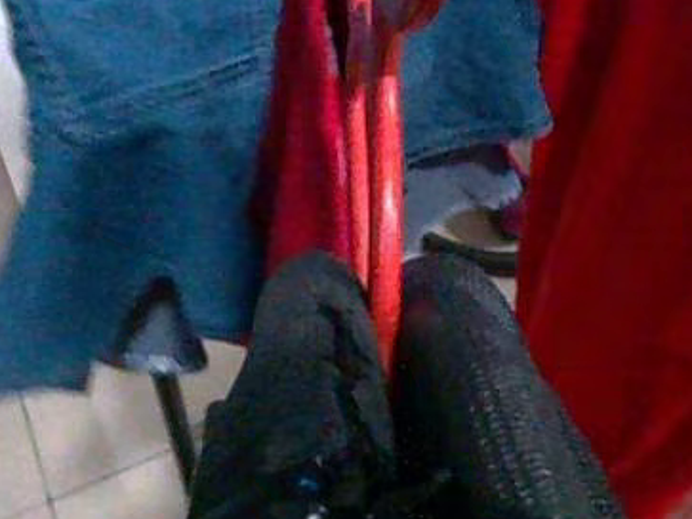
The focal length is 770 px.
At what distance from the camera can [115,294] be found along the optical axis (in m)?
0.30

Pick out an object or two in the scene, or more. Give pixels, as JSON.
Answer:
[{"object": "red hanger", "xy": [374, 105]}]

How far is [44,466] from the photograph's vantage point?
0.91 meters

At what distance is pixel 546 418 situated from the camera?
0.07m

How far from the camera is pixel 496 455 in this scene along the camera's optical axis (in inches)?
2.44

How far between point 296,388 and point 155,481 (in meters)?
0.91

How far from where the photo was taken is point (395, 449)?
7.2 cm

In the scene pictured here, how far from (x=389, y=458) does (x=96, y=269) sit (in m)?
0.25

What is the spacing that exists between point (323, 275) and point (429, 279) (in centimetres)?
1.2

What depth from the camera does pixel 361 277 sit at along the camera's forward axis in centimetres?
8.5

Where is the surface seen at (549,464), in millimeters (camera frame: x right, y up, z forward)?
(16, -16, 61)

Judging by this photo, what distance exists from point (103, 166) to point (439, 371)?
0.777 feet

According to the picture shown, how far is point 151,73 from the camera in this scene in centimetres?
27.6

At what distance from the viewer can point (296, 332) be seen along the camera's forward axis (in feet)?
0.23

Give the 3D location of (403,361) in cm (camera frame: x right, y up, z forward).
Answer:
(0.6, -1.0, 7.7)
